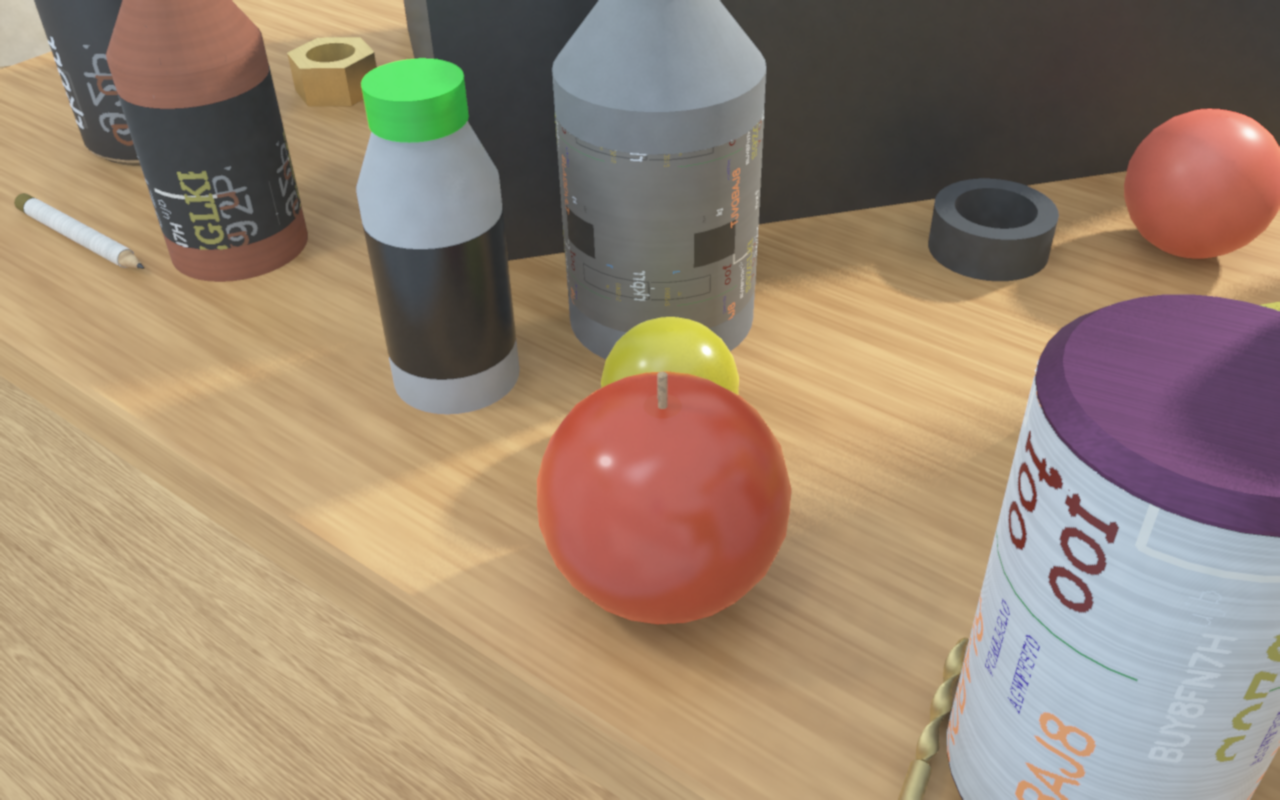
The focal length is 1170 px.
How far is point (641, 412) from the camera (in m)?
0.297
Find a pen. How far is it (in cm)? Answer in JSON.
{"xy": [77, 231], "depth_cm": 48.3}
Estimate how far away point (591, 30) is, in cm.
36.3
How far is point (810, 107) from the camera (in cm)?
46.2
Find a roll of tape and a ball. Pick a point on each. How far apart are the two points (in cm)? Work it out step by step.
Roll of tape: pixel (992, 245), depth ≈ 44.4 cm
Ball: pixel (1204, 183), depth ≈ 42.7 cm
Difference across the image ≈ 7.5 cm
Depth difference = 44.4 - 42.7 = 1.7 cm
Distance = √(difference across the image² + depth difference²) = √(7.5² + 1.7²) = 7.7 cm
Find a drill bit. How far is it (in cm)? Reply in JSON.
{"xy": [931, 731], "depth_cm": 29.1}
